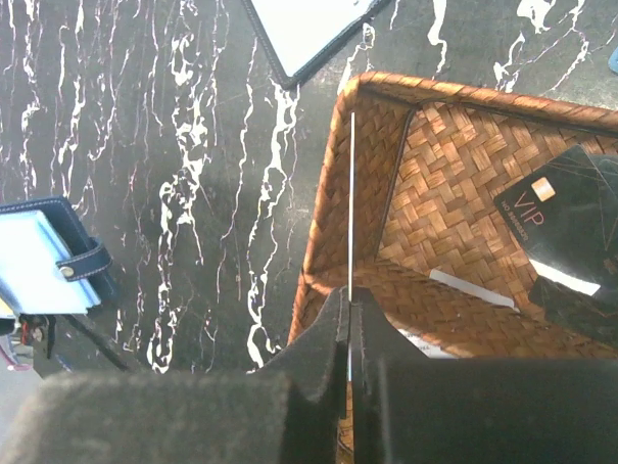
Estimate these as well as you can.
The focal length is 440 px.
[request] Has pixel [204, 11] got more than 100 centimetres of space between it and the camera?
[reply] No
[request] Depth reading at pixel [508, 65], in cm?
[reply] 23.5
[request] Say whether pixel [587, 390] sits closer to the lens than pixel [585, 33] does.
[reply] Yes
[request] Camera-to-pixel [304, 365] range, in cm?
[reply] 8.2
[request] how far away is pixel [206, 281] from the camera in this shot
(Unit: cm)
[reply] 42.4
